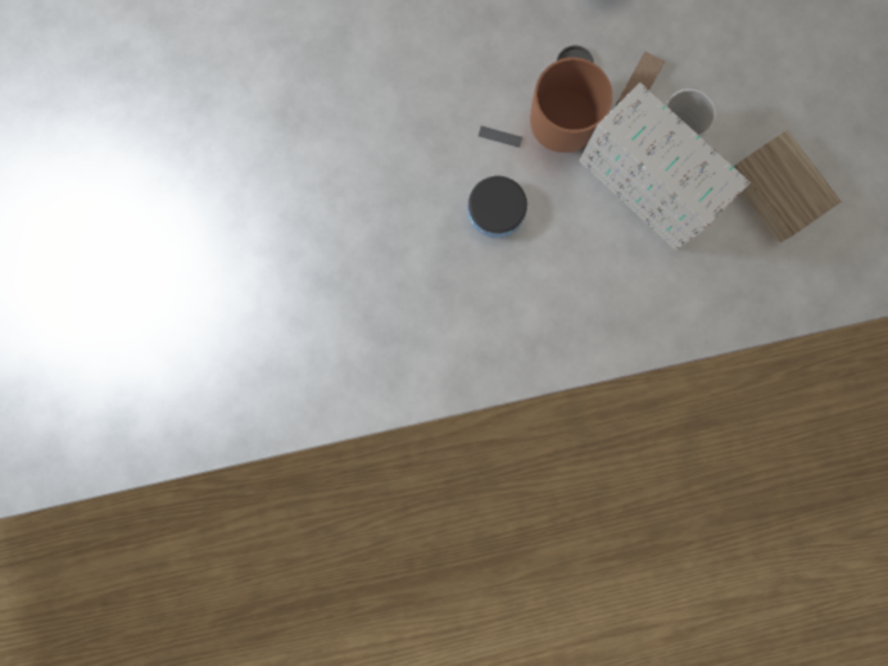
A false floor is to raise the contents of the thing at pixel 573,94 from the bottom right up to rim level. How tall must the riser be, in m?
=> Around 0.088 metres
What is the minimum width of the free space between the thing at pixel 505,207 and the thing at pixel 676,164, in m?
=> Around 0.101 metres
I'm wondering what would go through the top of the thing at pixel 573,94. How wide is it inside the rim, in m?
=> Around 0.100 metres
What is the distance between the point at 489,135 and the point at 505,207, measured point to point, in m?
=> Around 0.124 metres
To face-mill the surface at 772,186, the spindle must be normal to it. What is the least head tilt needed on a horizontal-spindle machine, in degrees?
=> Around 90°
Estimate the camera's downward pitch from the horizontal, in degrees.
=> Around 83°
